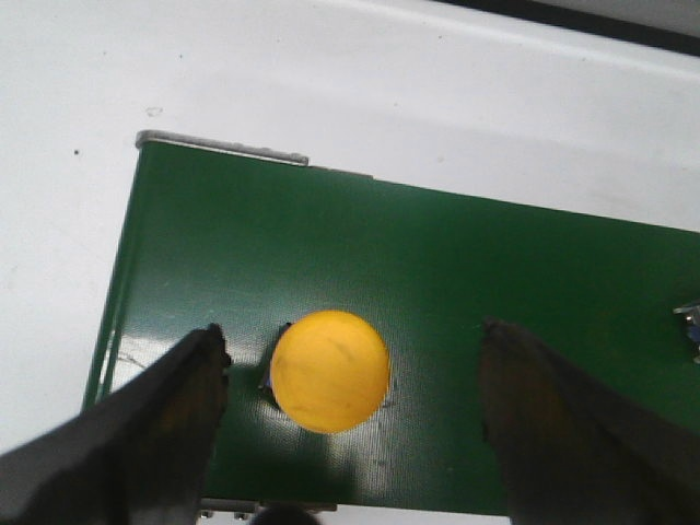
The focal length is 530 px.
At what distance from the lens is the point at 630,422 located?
7.7cm

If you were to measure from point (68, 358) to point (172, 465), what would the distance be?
0.735 ft

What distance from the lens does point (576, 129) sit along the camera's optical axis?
1.217 feet

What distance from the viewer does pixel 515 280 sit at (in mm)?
264

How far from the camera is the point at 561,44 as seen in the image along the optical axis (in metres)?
0.387

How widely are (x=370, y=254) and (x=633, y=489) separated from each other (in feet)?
0.623

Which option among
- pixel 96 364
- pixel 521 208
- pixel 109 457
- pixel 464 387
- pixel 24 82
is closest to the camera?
pixel 109 457

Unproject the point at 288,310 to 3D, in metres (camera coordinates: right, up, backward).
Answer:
(-0.028, -0.032, -0.241)

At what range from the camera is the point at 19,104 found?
0.307 m

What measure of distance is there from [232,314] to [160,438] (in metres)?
0.152

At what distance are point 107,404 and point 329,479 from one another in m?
0.164

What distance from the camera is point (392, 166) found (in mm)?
339

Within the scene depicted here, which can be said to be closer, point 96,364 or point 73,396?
point 96,364

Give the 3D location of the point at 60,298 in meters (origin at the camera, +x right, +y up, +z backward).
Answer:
(-0.154, -0.032, -0.287)

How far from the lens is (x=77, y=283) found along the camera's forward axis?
0.290 meters

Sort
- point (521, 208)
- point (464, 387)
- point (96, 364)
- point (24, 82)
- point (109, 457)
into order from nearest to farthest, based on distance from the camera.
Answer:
1. point (109, 457)
2. point (96, 364)
3. point (464, 387)
4. point (521, 208)
5. point (24, 82)

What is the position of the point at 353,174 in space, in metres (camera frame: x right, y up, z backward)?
(0.001, 0.031, -0.262)

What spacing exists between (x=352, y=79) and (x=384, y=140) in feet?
0.151

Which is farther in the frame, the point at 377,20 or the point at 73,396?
the point at 377,20

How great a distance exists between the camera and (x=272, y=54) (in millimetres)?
342

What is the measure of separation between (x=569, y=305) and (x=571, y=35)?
0.224m

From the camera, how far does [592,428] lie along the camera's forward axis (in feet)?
0.256

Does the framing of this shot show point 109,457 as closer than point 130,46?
Yes
